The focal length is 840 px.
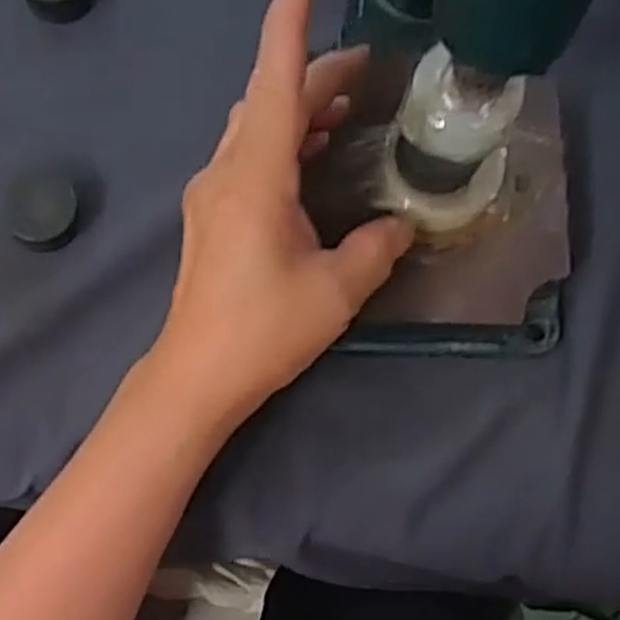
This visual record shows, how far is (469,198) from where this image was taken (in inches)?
14.39

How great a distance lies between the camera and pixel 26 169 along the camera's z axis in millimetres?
396

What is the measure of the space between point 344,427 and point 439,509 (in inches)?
2.05

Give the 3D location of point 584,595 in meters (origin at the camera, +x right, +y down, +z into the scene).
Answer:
(0.116, 0.121, 0.355)

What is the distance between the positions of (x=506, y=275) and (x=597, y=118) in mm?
106

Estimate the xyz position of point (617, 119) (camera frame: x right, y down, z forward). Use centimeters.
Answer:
(13.8, -8.2, 42.7)

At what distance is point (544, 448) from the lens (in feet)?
1.17

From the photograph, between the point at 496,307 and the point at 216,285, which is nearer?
the point at 216,285

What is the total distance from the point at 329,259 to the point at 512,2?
98mm

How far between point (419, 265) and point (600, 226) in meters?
0.09

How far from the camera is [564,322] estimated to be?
1.273 ft

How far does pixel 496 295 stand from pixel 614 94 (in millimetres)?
133

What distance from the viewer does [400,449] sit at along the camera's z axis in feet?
1.16

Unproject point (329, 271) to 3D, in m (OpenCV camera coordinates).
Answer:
(0.006, -0.012, 0.317)

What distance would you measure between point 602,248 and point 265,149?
0.561 feet

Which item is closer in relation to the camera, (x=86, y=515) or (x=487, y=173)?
(x=86, y=515)

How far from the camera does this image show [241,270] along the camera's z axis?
306 millimetres

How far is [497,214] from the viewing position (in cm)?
37.2

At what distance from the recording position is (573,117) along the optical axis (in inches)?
16.68

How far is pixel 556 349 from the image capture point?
0.38 m

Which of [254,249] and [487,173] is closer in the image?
[254,249]
